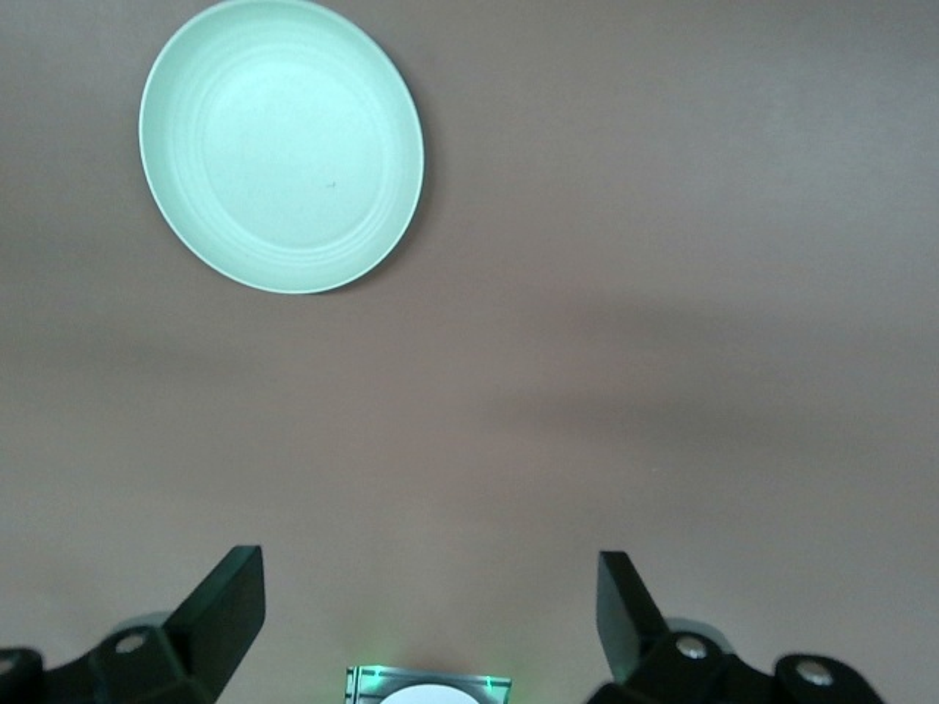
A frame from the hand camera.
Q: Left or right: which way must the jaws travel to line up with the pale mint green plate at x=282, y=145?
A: Left
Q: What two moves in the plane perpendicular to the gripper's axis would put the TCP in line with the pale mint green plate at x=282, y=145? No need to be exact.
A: 6 inches to the left, then 8 inches up
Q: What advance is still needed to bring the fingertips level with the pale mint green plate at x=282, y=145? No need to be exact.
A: 13 inches
